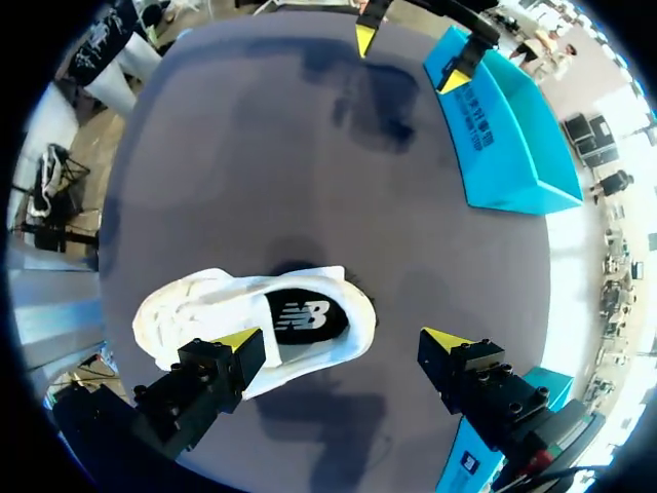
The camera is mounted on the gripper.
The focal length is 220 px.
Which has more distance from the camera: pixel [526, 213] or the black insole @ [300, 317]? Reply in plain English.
From the camera's viewpoint, the farther of the black insole @ [300, 317] and pixel [526, 213] is pixel [526, 213].
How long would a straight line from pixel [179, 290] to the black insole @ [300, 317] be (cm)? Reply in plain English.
Between pixel [179, 290] and the black insole @ [300, 317], the distance is 13.4 cm.
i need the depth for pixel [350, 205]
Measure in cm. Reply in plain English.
Pixel [350, 205] sits 27.3 cm from the camera.
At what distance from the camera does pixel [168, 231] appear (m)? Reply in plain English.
In this image, the depth of pixel [168, 231] is roughly 0.223 m.
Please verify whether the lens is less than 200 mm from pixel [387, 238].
no
